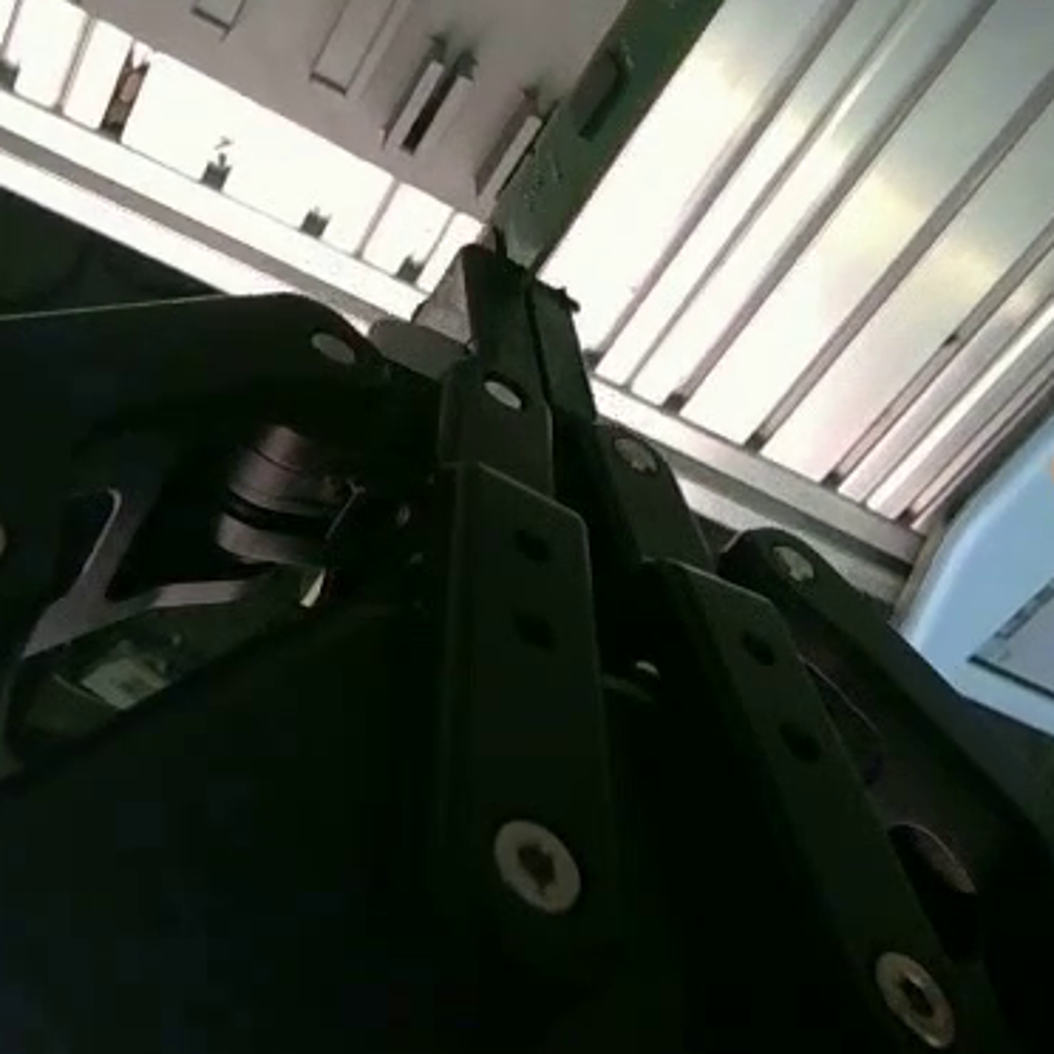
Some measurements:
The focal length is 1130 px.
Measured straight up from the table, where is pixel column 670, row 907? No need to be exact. ~34cm
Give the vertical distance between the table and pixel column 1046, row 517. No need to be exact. ~3cm
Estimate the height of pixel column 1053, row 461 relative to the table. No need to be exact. ~3cm
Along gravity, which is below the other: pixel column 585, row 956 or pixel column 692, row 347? pixel column 692, row 347
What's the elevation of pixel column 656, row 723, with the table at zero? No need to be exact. ~32cm
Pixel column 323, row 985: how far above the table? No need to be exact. ~35cm
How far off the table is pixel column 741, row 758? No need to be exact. ~33cm
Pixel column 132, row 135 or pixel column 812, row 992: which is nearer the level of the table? pixel column 132, row 135
